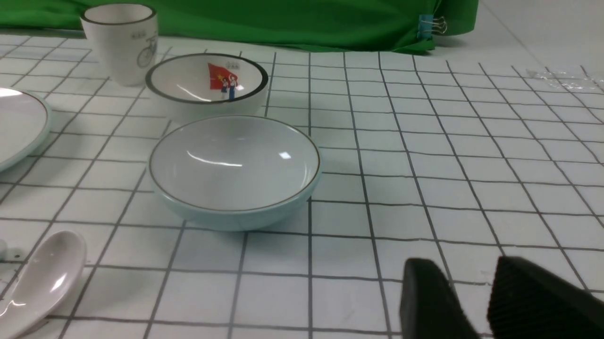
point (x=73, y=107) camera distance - 17.9 inches
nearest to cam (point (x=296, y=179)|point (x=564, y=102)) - Point (x=296, y=179)
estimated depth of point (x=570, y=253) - 12.9 inches
